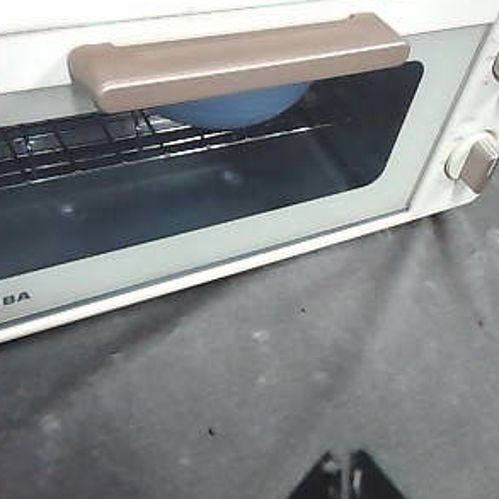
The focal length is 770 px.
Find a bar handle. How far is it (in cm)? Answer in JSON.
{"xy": [123, 77], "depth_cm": 26.6}
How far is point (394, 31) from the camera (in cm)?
33.1
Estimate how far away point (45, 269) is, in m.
0.360
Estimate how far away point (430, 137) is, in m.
0.453
